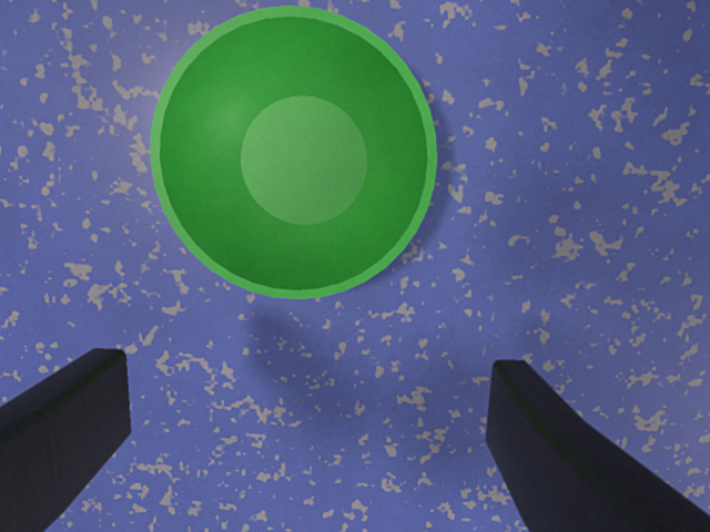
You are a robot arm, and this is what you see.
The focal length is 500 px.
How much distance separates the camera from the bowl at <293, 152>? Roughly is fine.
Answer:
roughly 18 centimetres
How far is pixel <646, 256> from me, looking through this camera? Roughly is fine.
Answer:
roughly 19 centimetres
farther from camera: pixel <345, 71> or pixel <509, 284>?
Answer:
pixel <509, 284>
